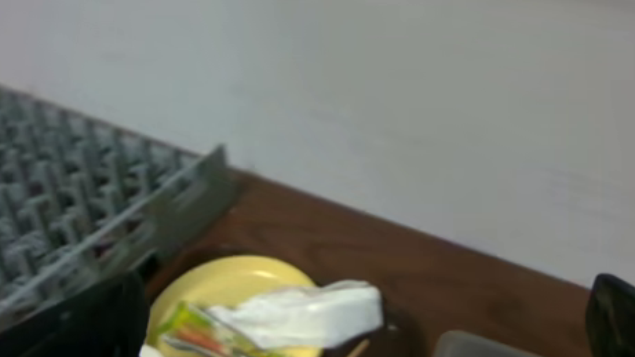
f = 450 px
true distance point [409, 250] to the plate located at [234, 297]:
23.7 cm.
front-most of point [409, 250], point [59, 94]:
Point [409, 250].
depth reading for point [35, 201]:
63.1 cm.
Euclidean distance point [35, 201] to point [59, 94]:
30.5 cm.
